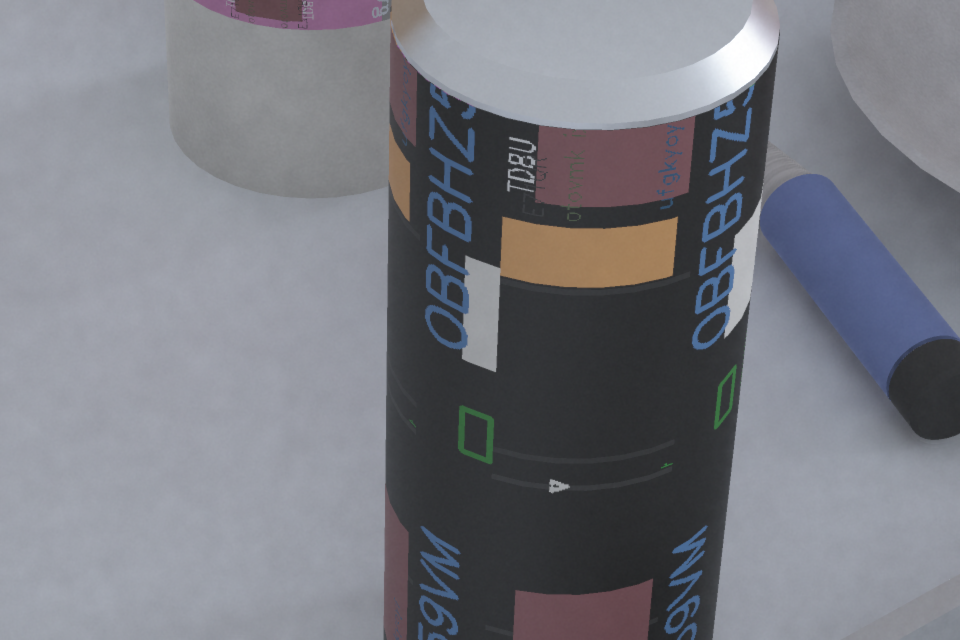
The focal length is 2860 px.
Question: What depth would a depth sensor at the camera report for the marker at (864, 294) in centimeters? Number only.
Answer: 53.0

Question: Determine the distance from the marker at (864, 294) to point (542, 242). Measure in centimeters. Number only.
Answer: 16.2

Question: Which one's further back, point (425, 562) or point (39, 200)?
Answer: point (39, 200)

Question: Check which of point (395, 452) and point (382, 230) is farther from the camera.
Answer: point (382, 230)

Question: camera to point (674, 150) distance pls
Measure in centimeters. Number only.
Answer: 37.4

